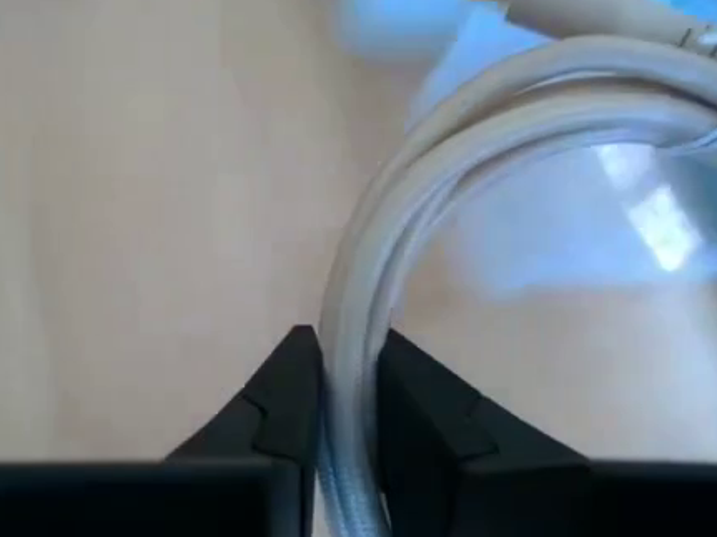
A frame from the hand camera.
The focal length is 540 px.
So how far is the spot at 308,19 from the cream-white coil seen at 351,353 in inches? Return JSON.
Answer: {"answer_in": 9.4}
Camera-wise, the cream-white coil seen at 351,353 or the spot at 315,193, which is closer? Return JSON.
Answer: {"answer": "cream-white coil seen at 351,353"}
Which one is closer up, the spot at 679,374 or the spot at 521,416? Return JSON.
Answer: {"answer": "spot at 521,416"}
